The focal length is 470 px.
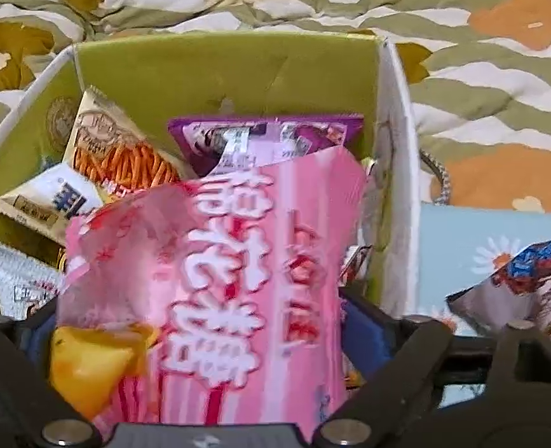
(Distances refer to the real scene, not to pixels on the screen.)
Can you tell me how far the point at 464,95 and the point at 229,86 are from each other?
0.493 metres

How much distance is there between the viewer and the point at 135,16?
97.0 centimetres

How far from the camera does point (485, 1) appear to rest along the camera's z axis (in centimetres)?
86.8

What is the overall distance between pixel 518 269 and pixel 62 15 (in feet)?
3.587

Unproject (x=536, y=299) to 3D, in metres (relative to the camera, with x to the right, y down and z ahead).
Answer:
(0.147, 0.044, 0.235)

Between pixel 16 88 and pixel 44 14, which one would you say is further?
pixel 44 14

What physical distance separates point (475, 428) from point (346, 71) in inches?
11.64

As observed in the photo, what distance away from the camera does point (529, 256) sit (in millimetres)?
263

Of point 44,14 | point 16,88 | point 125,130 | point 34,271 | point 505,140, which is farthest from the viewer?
point 44,14

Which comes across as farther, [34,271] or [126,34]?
[126,34]

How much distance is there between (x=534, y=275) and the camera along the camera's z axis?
25.0 cm

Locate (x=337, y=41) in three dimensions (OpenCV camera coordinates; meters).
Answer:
(0.045, -0.124, 0.308)

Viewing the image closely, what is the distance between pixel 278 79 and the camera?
33.8 cm

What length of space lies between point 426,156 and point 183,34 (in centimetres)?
43.2

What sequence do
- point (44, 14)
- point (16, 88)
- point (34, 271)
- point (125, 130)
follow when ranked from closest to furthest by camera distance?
point (34, 271)
point (125, 130)
point (16, 88)
point (44, 14)

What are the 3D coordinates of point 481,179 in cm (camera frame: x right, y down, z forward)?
(28.4, -5.5, 60.5)

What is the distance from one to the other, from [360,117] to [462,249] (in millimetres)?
124

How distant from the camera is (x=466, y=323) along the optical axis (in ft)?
0.971

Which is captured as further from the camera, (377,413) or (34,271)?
(34,271)

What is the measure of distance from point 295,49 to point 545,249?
21.5 centimetres

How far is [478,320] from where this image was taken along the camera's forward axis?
0.939ft

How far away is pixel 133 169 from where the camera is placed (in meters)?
0.319

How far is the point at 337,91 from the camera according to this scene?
33.3cm
